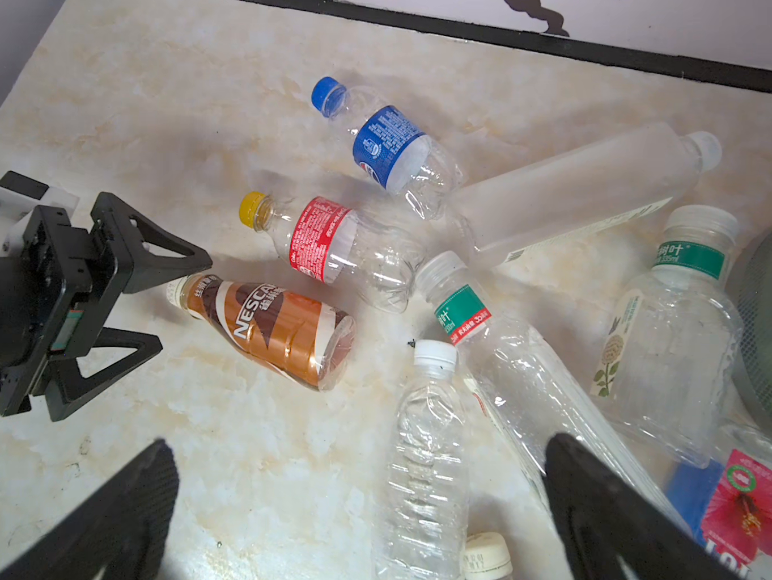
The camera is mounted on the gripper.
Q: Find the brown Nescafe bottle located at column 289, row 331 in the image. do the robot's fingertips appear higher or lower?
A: lower
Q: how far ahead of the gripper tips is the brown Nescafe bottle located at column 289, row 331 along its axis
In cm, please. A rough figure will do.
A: roughly 15 centimetres
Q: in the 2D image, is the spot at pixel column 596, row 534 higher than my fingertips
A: no
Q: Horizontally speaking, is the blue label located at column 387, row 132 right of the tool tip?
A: yes
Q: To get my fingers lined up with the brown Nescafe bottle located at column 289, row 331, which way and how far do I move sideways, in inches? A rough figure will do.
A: 2 inches to the left
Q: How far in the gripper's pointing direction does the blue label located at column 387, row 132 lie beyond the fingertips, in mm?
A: roughly 249 millimetres
